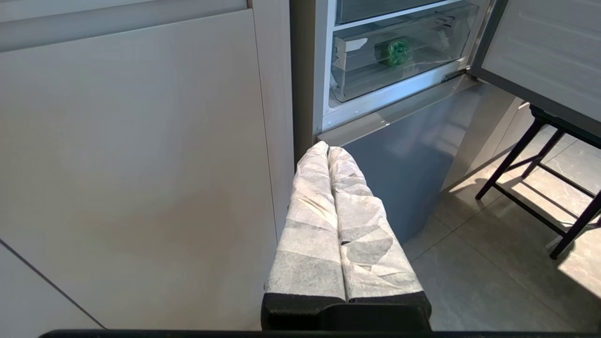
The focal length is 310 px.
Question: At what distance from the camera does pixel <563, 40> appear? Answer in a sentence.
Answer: Measured from the camera, pixel <563, 40> is 0.692 metres away.

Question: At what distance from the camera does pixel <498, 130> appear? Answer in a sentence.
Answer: Measured from the camera, pixel <498, 130> is 1.498 metres away.

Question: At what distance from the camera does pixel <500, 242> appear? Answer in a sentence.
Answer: Measured from the camera, pixel <500, 242> is 1.422 metres away.

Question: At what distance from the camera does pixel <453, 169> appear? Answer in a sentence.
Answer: Measured from the camera, pixel <453, 169> is 1.447 metres away.

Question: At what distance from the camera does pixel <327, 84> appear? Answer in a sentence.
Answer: Measured from the camera, pixel <327, 84> is 0.648 metres away.

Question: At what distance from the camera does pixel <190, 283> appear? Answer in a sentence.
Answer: Measured from the camera, pixel <190, 283> is 0.808 metres away.

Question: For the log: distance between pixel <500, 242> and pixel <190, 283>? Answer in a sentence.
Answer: A straight line from pixel <500, 242> to pixel <190, 283> would be 1.371 metres long.

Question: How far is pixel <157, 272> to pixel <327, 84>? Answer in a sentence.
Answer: A string stretched from pixel <157, 272> to pixel <327, 84> would measure 0.571 metres.

